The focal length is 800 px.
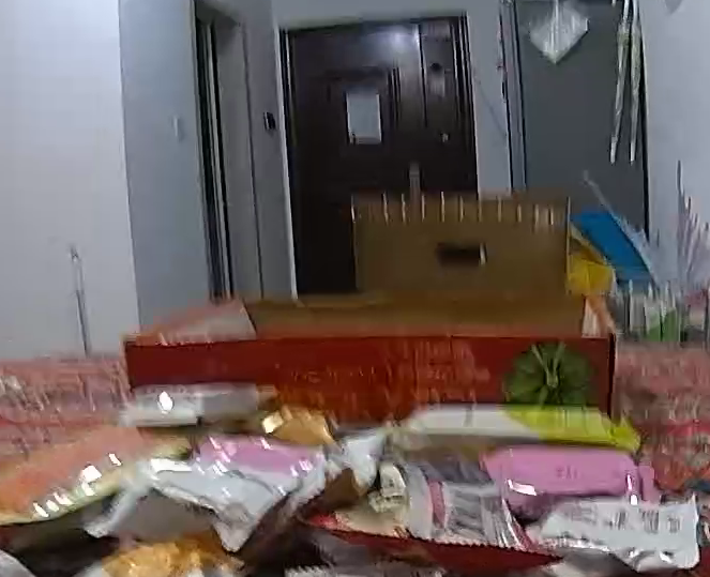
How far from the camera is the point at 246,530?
310 millimetres

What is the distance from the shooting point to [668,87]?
2.597 metres

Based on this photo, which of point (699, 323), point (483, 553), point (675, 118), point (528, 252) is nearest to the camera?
point (483, 553)

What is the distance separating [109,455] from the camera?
1.287 feet

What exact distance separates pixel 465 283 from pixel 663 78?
1733 mm

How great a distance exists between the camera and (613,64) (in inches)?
122.14

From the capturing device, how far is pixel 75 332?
10.210ft

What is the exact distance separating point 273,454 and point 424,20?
491.9cm

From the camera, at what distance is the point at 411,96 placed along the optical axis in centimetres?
500.8

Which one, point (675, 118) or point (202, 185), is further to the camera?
point (202, 185)

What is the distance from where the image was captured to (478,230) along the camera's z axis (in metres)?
1.456

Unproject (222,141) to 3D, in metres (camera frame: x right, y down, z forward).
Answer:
(-0.703, -0.817, 4.263)

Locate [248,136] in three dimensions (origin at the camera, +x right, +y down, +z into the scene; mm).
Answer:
(-606, -911, 4622)

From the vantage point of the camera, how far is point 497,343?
48.5 cm

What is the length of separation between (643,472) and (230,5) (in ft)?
14.456

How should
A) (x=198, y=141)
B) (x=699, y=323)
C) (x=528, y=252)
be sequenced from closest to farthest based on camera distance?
(x=528, y=252) < (x=699, y=323) < (x=198, y=141)

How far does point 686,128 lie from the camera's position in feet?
7.886

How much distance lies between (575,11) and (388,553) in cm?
322.9

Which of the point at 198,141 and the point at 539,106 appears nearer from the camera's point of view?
the point at 539,106

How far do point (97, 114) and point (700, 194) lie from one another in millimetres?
2194

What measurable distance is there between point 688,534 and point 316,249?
4927mm

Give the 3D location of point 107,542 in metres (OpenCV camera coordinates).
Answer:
(-0.121, 0.120, 0.359)

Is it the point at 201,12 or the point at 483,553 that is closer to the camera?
the point at 483,553
